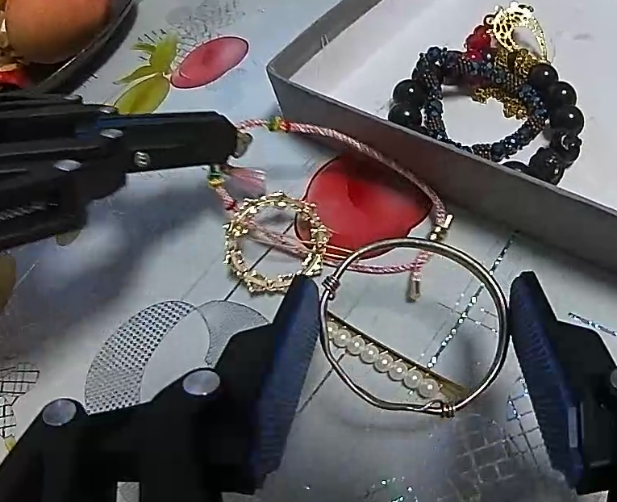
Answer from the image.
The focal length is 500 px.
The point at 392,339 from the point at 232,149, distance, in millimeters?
roughly 92 mm
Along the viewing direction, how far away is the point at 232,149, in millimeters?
roughly 187 mm
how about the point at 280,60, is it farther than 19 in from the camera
nope
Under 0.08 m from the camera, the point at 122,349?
nope
